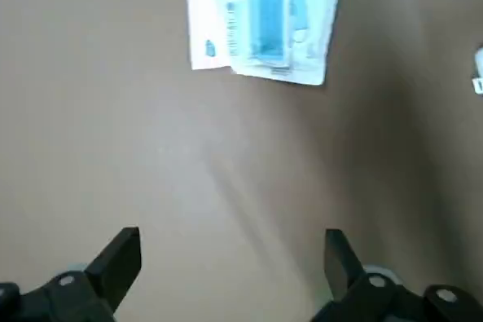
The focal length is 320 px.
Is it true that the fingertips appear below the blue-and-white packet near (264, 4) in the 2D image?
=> yes
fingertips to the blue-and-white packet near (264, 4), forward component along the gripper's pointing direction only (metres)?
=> 0.327 m
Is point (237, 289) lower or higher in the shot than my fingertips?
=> lower
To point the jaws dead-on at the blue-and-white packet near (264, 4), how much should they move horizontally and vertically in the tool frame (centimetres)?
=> right: 2.1 cm and up: 19.3 cm
